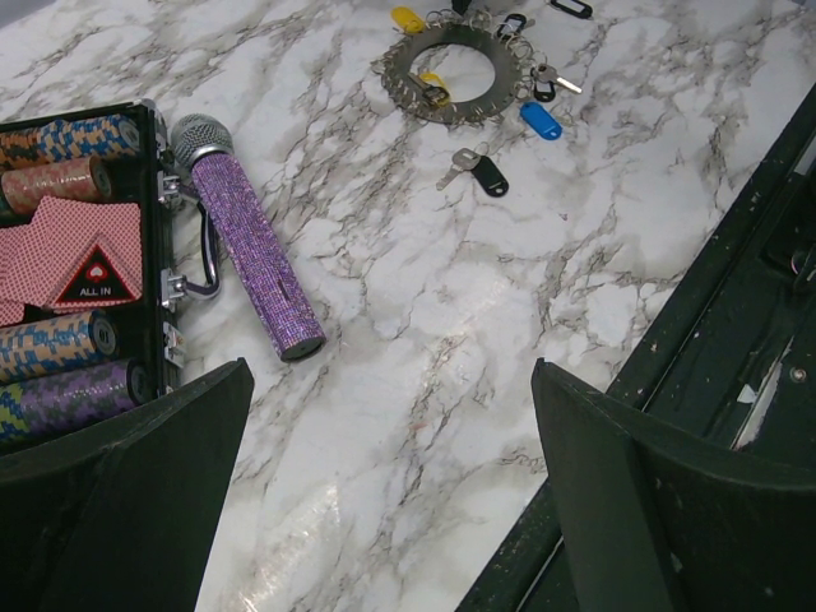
To pan the camera from the black tag seen at (94, 283) toward the blue tag seen at (539, 120), which way should it not turn, left or right? left
If the black tag seen at (94, 283) and the key seen at (466, 160) were swept rightward together in the camera's view, which of the black tag seen at (94, 283) or the key seen at (466, 160) would be at the back, liable to be bumped from behind? the black tag
Pushed sideways the short way to the frame's border, which border does the blue tag seen at (539, 120) hit, left or right? right
